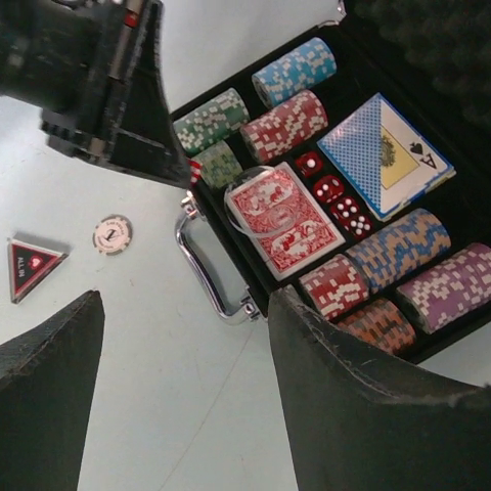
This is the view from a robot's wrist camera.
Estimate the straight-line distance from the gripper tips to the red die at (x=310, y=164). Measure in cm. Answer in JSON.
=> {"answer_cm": 27.5}
